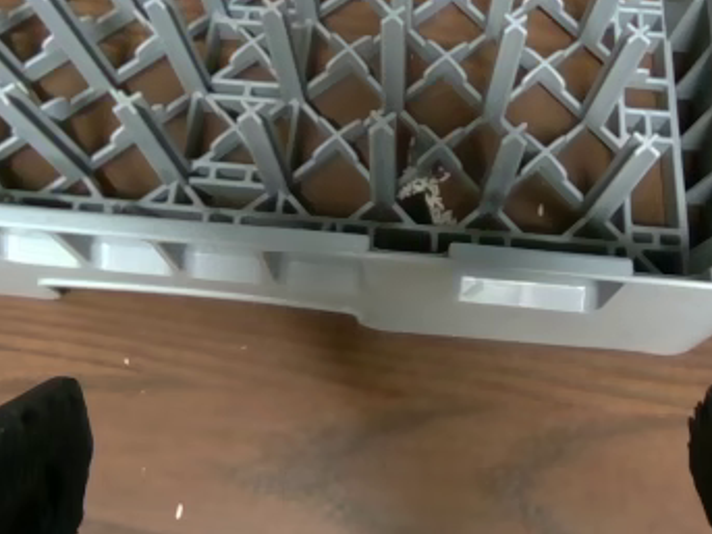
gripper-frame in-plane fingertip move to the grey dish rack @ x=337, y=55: left by 2.9 cm, then down by 2.8 cm
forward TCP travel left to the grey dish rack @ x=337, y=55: 28.4 cm
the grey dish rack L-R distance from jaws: left by 2.9 cm
